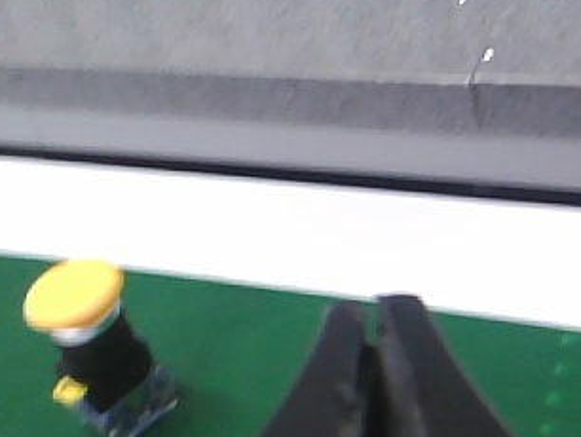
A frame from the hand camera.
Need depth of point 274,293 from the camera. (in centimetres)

Looks like 44.9 cm.

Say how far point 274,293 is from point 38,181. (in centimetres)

My estimate is 33.9 cm.

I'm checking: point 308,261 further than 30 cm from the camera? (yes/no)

yes

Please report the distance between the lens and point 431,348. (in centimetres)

It's roughly 10.0 cm from the lens.

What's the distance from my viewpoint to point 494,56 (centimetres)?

It's about 54.1 cm away.

